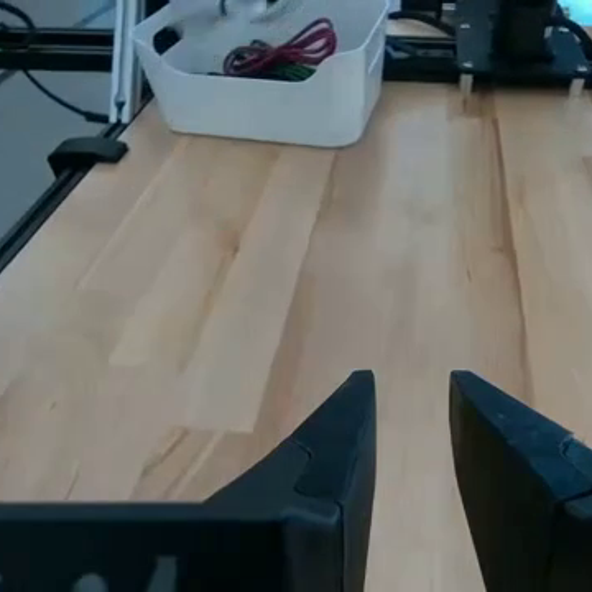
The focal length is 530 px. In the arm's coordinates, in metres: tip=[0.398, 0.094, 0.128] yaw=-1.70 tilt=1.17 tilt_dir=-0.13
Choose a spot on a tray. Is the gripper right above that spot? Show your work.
Tray: at (263, 99)
Spot straight below the gripper: below the image
Error right in the image ≈ -0.094 m
Error up in the image ≈ 0.350 m
Image right, in the arm's axes = (cos(yaw), sin(yaw)) = (cos(-1.70), sin(-1.70)) = (-0.129, -0.992)
Image up, in the arm's axes = (-sin(yaw), cos(yaw)) = (0.992, -0.129)
Move = error right · image right + error up · image up = -0.094 · (-0.129, -0.992) + 0.350 · (0.992, -0.129) = (0.359, 0.048) m
Goal = tip + move = (0.398, 0.094) + (0.359, 0.048) = (0.757, 0.142) m
Length of the move = √(0.359² + 0.048²) = 0.362 m
Lined up (within 0.02 m)? 0.362 ≥ 0.02, so no
